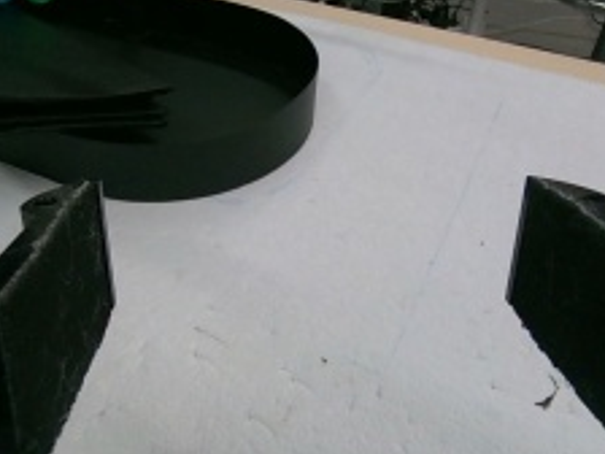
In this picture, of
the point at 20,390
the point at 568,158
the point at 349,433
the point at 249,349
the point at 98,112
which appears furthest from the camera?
the point at 568,158

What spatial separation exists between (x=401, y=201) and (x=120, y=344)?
5.34 inches

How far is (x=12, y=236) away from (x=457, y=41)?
12.13 inches

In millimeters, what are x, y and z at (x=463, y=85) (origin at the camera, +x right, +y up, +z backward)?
(92, 82, -349)

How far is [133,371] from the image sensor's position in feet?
0.620

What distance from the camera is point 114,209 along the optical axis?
0.250 metres

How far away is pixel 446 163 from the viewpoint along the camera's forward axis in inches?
11.32

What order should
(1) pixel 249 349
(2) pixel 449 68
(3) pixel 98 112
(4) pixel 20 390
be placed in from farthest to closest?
(2) pixel 449 68 → (3) pixel 98 112 → (1) pixel 249 349 → (4) pixel 20 390

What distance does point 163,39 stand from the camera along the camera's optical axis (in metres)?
0.372

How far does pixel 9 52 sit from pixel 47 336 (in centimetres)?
25.0

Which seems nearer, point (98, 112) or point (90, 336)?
point (90, 336)

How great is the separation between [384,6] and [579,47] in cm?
68.3

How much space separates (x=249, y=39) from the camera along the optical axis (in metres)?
0.350

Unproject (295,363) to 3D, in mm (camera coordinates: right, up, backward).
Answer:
(-3, -46, -195)

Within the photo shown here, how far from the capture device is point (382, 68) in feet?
1.184

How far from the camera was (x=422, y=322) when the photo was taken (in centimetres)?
21.2

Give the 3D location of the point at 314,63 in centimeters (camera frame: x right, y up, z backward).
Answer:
(0.6, 8.2, -29.9)

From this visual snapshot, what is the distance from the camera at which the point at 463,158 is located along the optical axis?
292mm

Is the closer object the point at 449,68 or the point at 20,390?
the point at 20,390

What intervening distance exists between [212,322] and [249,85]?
0.570 ft

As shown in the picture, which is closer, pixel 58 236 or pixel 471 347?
pixel 58 236

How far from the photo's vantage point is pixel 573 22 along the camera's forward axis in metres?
2.063

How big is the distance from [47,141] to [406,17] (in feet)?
5.789
